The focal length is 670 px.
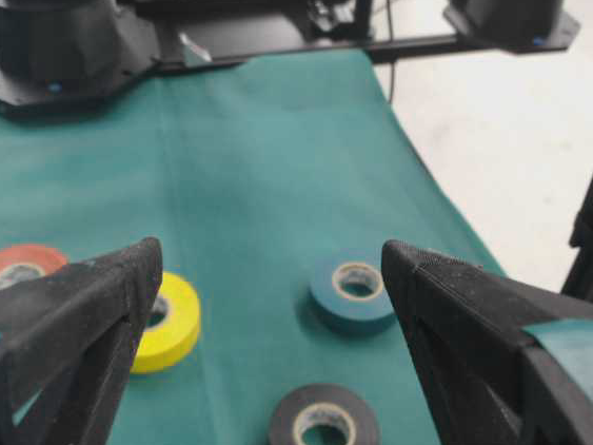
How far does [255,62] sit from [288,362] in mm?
382

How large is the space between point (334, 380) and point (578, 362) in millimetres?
369

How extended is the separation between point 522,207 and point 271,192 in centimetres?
132.3

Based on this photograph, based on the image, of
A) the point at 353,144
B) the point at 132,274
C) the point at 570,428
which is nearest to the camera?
the point at 570,428

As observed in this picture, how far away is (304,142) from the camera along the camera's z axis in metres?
0.64

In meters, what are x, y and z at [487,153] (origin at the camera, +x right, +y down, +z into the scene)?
(0.543, -0.197, 1.934)

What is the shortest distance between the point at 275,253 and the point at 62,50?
0.995ft

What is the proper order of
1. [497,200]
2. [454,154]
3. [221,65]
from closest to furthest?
[221,65] → [497,200] → [454,154]

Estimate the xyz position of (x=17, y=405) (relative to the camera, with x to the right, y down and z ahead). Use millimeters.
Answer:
(-38, 25, 89)

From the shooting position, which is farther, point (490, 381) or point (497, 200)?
point (497, 200)

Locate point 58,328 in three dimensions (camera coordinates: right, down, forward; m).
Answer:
(-0.037, 0.016, 0.102)

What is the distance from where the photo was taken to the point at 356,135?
658 millimetres

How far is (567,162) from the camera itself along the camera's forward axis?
6.271 feet

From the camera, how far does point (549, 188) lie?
1825mm

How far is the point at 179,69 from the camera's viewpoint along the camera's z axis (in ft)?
2.35

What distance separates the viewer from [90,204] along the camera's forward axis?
1.856 ft

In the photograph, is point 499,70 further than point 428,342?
Yes

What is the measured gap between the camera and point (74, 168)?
599 millimetres

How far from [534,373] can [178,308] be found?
1.281ft

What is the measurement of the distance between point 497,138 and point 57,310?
198.9 cm

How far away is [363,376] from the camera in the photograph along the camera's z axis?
1.491 feet

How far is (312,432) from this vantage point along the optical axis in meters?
0.42

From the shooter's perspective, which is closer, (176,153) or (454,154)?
(176,153)
